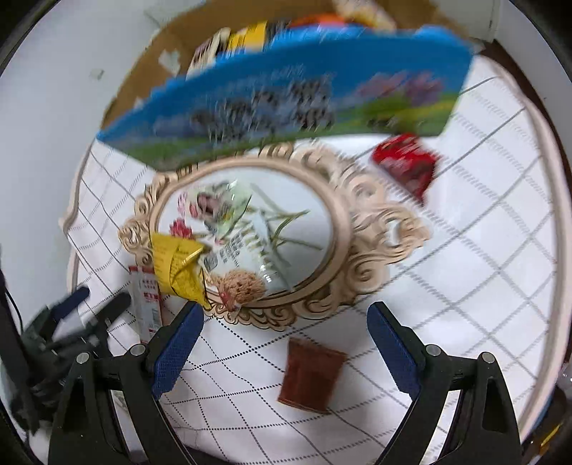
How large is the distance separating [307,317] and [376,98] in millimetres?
202

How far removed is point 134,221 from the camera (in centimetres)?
26.3

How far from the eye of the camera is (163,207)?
0.823 ft

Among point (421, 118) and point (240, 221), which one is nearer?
point (421, 118)

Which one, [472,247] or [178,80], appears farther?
[472,247]

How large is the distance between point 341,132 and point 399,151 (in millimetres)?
57

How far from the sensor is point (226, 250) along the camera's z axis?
0.23m

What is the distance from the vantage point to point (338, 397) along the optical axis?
18.2 cm

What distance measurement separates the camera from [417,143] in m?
0.17

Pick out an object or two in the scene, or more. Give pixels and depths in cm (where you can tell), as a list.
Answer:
- worktop (465,272): 14.9 cm
- snack box (286,104): 15.0 cm
- yellow packet (177,270): 23.7 cm
- clear cookie bag (240,265)
- red packet (406,165): 16.2 cm
- tabletop (483,268)

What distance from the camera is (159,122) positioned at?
0.15m

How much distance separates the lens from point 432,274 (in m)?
0.16

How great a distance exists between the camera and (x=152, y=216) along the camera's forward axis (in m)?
0.26

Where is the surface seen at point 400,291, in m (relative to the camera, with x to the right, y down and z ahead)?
(0.105, 0.050, 0.174)

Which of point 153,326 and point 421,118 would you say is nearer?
point 421,118

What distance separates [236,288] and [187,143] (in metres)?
0.16

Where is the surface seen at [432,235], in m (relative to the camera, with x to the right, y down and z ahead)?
(0.134, 0.000, 0.166)

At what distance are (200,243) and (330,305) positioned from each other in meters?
0.16
